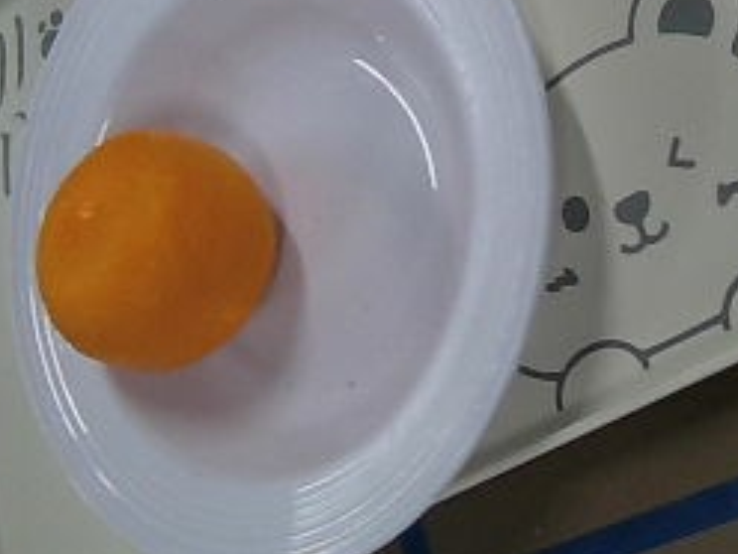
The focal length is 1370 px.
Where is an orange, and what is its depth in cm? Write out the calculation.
Location: (156, 260)
Edge pixels: (67, 338), (240, 166)
Size in pixels = √((240 − 67)² + (338 − 166)²) = 244 px
Actual size ≈ 7.6 cm
Depth = focal length × actual size / size in pixels = 1370 × 7.6 / 244 = 42.7 cm
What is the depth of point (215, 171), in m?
0.44
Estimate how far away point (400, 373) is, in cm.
42.3
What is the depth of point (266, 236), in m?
0.44
